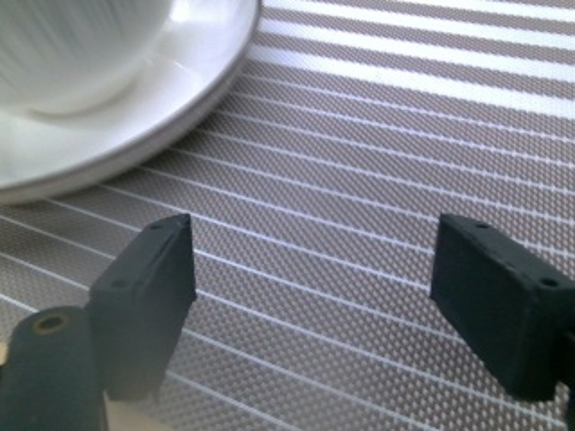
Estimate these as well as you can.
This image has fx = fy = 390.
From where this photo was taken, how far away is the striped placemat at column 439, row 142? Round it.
0.15 metres
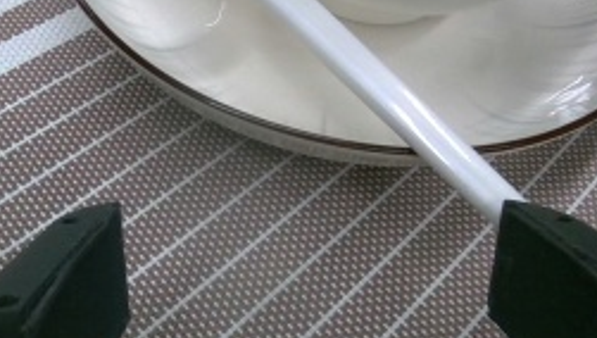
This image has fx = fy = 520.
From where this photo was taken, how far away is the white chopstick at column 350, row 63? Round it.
0.10 metres
